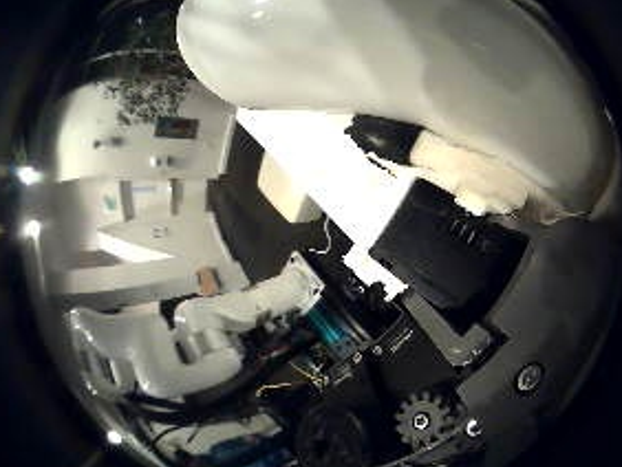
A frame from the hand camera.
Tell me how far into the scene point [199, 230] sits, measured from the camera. 2.71 metres
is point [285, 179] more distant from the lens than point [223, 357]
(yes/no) Yes
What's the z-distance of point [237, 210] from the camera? 2.23 metres
